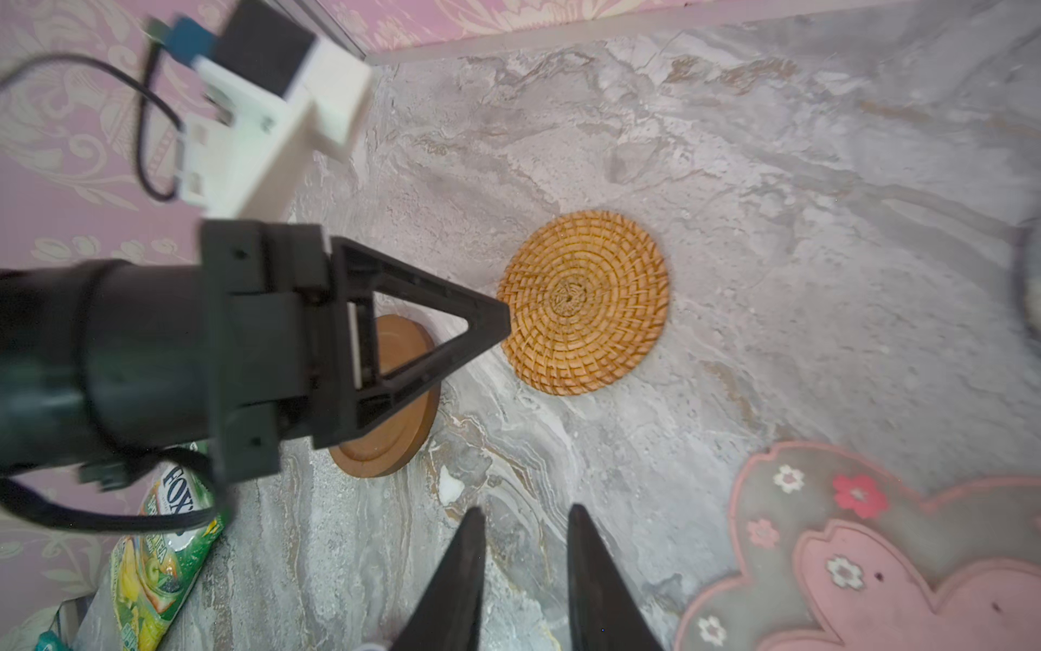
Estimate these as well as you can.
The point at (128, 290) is 165 millimetres above the work surface.
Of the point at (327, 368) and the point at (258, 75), the point at (258, 75) is higher.
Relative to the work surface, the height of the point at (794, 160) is 0 millimetres.
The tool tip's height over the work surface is 103 millimetres.
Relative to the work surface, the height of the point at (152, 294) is 161 millimetres.
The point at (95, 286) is 170 millimetres above the work surface.
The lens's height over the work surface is 196 millimetres.
